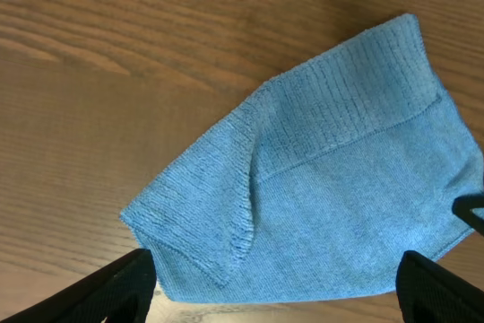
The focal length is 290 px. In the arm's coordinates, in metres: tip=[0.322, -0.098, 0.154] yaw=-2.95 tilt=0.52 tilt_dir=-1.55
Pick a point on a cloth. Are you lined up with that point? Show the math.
Cloth: at (280, 218)
Where the gripper would land: (254, 210)
Gap right in the picture ≈ 0.023 m
Gap up in the picture ≈ -0.007 m
Picture right, in the arm's axes = (cos(yaw), sin(yaw)) = (cos(-2.95), sin(-2.95)) = (-0.982, -0.190)
Picture up, in the arm's axes = (-sin(yaw), cos(yaw)) = (0.190, -0.982)
Move = gap right × picture right + gap up × picture up = 0.023 × (-0.982, -0.190) + (-0.007) × (0.190, -0.982) = (-0.024, 0.003) m
Goal = tip + move = (0.322, -0.098) + (-0.024, 0.003) = (0.298, -0.095) m
Length of the move = √((-0.024)² + 0.003²) = 0.024 m
Lined up (within 0.02 m)? 0.024 ≥ 0.02, so no
